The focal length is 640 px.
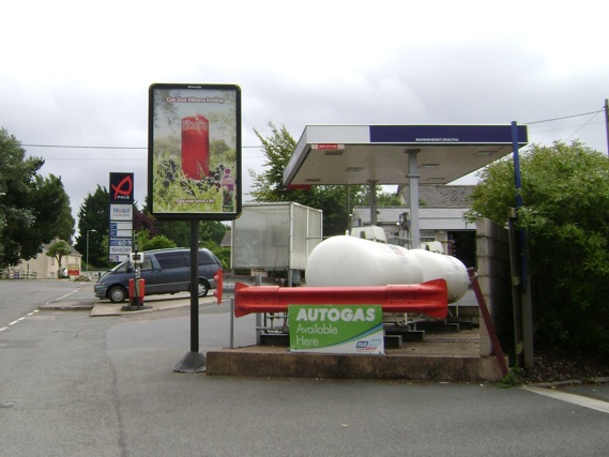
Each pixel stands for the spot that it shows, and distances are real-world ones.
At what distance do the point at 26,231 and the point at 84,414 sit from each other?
212ft

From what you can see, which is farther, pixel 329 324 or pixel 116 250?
pixel 116 250

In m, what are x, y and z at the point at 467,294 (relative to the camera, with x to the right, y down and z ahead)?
(3.69, 1.50, 14.63)

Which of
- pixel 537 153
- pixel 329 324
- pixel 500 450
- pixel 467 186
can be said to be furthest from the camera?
pixel 467 186

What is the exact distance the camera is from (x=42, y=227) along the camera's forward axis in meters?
67.2

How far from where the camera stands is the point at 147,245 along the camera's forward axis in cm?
5206

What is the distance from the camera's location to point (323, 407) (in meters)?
7.06

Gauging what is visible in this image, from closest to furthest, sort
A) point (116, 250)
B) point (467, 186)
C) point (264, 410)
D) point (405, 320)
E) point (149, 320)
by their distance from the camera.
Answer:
point (264, 410)
point (405, 320)
point (149, 320)
point (116, 250)
point (467, 186)

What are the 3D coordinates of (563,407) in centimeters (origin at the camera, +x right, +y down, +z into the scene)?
(284, 196, 711)

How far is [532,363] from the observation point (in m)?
8.85

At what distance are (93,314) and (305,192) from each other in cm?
1860

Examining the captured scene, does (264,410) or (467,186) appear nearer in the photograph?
(264,410)

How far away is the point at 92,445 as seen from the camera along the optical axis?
563 cm

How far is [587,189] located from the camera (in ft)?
29.1

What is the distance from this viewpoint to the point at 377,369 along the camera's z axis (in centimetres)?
846

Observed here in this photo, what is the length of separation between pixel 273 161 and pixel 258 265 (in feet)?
79.1

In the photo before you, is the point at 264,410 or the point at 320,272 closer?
the point at 264,410

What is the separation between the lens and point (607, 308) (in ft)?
30.0

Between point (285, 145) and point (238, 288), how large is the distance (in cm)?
2733

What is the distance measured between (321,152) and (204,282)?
33.4 ft

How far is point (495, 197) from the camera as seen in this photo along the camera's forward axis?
1121 centimetres

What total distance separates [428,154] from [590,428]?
39.8ft

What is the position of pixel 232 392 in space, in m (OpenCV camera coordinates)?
(-0.87, 1.99, 7.81)
